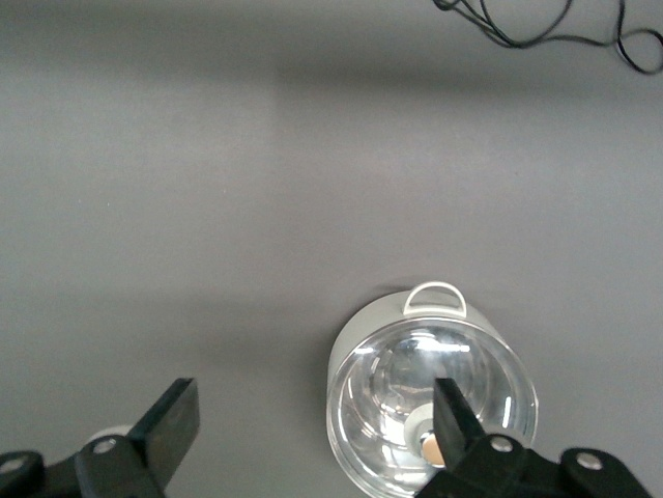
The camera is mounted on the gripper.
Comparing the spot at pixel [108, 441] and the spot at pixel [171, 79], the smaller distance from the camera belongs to the spot at pixel [108, 441].
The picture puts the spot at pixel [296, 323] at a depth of 0.588 m.
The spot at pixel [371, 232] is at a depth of 0.566 m.
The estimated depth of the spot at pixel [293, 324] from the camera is 0.588 m.
